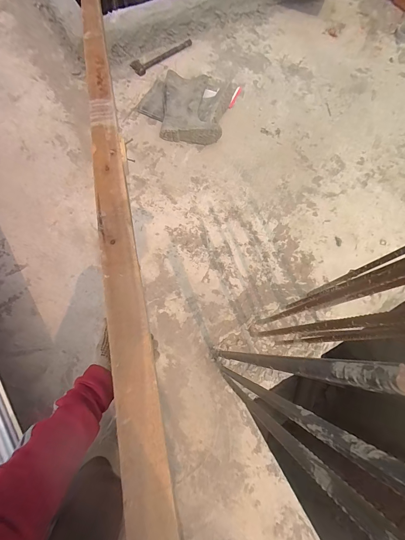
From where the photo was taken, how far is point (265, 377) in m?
1.052

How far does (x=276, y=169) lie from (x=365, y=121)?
0.557 metres

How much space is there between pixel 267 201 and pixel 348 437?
1.142 m

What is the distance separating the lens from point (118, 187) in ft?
2.088

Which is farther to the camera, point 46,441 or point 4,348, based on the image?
point 4,348

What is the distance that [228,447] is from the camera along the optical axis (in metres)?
0.995

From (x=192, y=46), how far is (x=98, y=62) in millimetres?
859

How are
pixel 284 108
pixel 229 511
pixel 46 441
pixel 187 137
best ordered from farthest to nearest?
pixel 284 108 → pixel 187 137 → pixel 229 511 → pixel 46 441

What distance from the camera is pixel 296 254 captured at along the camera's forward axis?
120.4 centimetres

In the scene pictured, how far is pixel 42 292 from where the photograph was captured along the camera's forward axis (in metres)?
1.080

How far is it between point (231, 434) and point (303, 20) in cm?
214.8

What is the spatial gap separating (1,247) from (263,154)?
118.3 centimetres

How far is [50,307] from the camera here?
105.9 cm

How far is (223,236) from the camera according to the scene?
3.955ft

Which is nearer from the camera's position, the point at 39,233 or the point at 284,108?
the point at 39,233

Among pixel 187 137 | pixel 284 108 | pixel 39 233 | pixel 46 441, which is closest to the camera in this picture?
pixel 46 441

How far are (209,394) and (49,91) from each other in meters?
1.547

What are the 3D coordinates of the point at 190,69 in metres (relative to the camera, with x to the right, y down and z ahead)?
(-0.058, -1.012, 1.454)

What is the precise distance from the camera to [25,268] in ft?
3.613

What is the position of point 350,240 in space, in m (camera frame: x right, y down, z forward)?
(0.636, -0.126, 1.236)

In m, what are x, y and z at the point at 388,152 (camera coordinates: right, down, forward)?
(0.886, -0.562, 1.372)

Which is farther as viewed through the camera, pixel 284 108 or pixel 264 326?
pixel 284 108

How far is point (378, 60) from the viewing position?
5.103 feet
